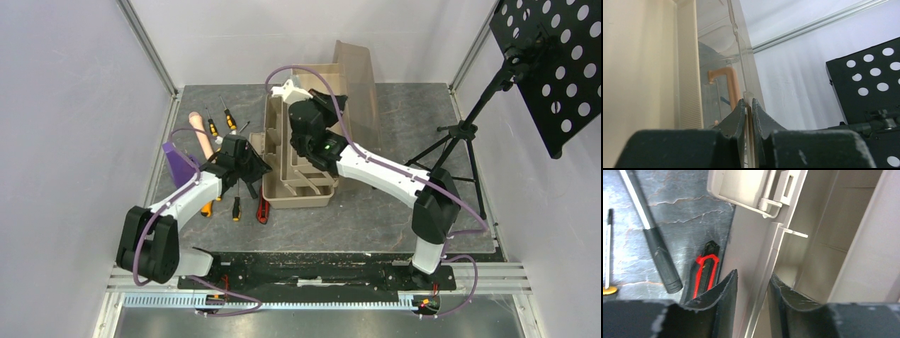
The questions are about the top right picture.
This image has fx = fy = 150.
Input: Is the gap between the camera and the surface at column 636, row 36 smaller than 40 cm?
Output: yes
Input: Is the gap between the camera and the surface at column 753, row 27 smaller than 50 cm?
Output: no
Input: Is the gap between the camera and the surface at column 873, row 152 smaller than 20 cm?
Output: no
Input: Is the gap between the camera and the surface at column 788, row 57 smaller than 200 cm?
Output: yes
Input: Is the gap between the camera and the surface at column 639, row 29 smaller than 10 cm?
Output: no
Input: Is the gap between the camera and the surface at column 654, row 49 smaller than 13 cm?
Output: no
